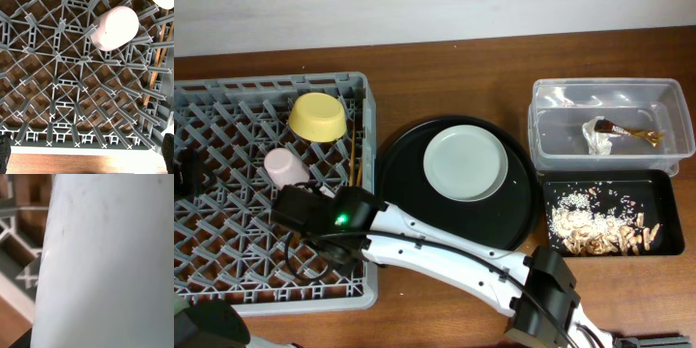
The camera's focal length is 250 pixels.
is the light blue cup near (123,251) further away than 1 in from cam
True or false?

true

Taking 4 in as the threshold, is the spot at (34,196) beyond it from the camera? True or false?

true

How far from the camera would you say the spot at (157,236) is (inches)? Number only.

2.8

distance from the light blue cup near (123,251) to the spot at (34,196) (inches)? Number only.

7.1

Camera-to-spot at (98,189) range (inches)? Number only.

3.1

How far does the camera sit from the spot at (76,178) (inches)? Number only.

3.3

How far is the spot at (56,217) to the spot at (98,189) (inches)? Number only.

0.7

